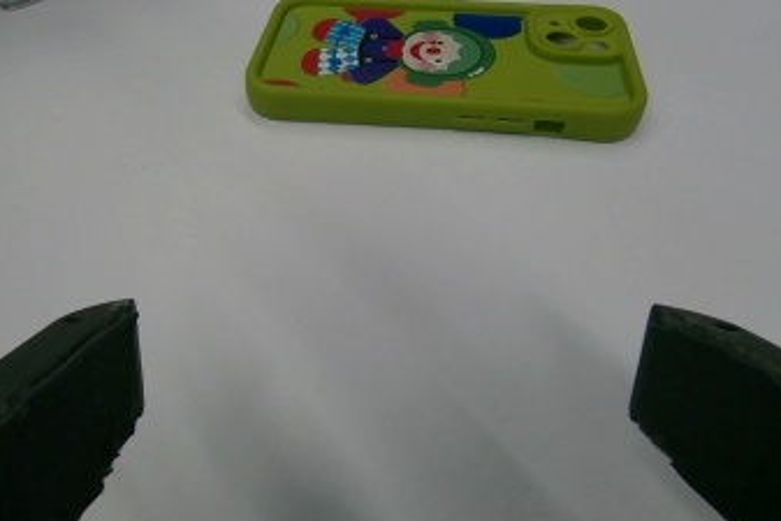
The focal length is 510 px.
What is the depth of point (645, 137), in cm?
18.4
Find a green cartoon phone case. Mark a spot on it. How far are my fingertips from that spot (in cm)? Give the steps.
Where the fingertips would meet: at (376, 307), depth: about 11.2 cm
Green cartoon phone case: at (515, 68), depth: about 19.5 cm
Ahead = object depth - fingertip depth = 19.5 - 11.2 = 8.3 cm
Right of the fingertips: about 6.1 cm
Down from the fingertips: about -8.8 cm
Distance = sqrt(ahead^2 + right^2 + down^2) = sqrt(8.3^2 + 6.1^2 + (-8.8)^2) = 13.5 cm
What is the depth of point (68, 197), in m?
0.18
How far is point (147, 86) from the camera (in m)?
0.22
